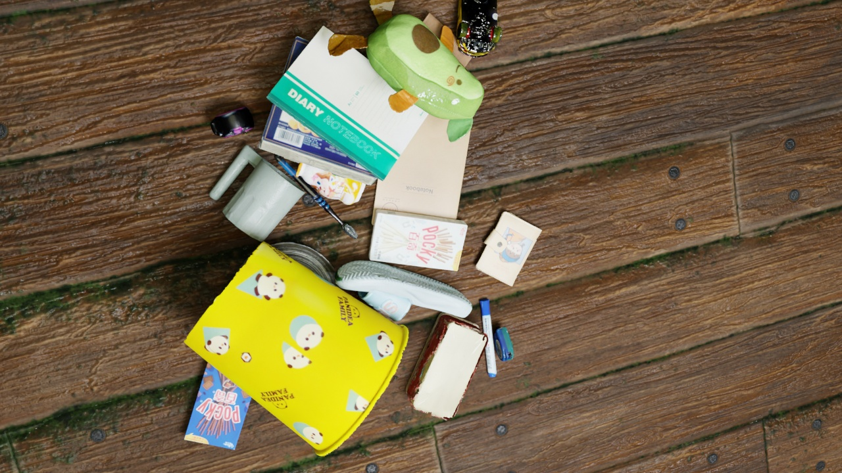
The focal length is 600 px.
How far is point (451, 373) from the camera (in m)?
1.010
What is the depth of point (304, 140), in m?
0.909
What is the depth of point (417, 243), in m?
1.008
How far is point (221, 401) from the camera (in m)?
0.991
